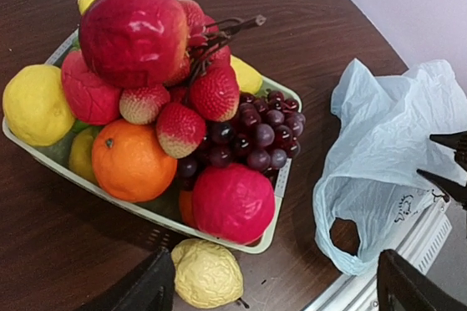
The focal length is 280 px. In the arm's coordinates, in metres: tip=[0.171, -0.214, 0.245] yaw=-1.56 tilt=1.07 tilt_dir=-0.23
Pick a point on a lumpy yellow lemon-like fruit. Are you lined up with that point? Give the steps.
Lumpy yellow lemon-like fruit: at (205, 273)
Going straight down, the gripper lands at: (198, 275)
Offset right in the image ≈ 0.007 m
Offset up in the image ≈ 0.003 m
Image right, in the arm's axes = (cos(yaw), sin(yaw)) = (cos(-1.56), sin(-1.56)) = (0.011, -1.000)
Image up, in the arm's axes = (-sin(yaw), cos(yaw)) = (1.000, 0.011)
Move = offset right · image right + offset up · image up = 0.007 · (0.011, -1.000) + 0.003 · (1.000, 0.011) = (0.003, -0.007) m
Goal = tip + move = (0.171, -0.214) + (0.003, -0.007) = (0.174, -0.221) m
Distance to move = √(0.003² + (-0.007)²) = 0.008 m
Lined up (within 0.02 m)? 0.008 < 0.02, so yes
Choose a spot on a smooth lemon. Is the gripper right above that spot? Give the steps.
Smooth lemon: at (32, 104)
Going straight down, the gripper lands at: (198, 275)
Offset right in the image ≈ -0.171 m
Offset up in the image ≈ 0.097 m
Image right, in the arm's axes = (cos(yaw), sin(yaw)) = (cos(-1.56), sin(-1.56)) = (0.011, -1.000)
Image up, in the arm's axes = (-sin(yaw), cos(yaw)) = (1.000, 0.011)
Move = offset right · image right + offset up · image up = -0.171 · (0.011, -1.000) + 0.097 · (1.000, 0.011) = (0.095, 0.172) m
Goal = tip + move = (0.171, -0.214) + (0.095, 0.172) = (0.266, -0.042) m
Distance to move = √(0.095² + 0.172²) = 0.196 m
Lined up (within 0.02 m)? 0.196 ≥ 0.02, so no
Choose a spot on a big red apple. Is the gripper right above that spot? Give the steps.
Big red apple: at (132, 33)
Going straight down, the gripper lands at: (198, 275)
Offset right in the image ≈ -0.081 m
Offset up in the image ≈ 0.107 m
Image right, in the arm's axes = (cos(yaw), sin(yaw)) = (cos(-1.56), sin(-1.56)) = (0.011, -1.000)
Image up, in the arm's axes = (-sin(yaw), cos(yaw)) = (1.000, 0.011)
Move = offset right · image right + offset up · image up = -0.081 · (0.011, -1.000) + 0.107 · (1.000, 0.011) = (0.106, 0.082) m
Goal = tip + move = (0.171, -0.214) + (0.106, 0.082) = (0.277, -0.132) m
Distance to move = √(0.106² + 0.082²) = 0.134 m
Lined up (within 0.02 m)? 0.134 ≥ 0.02, so no
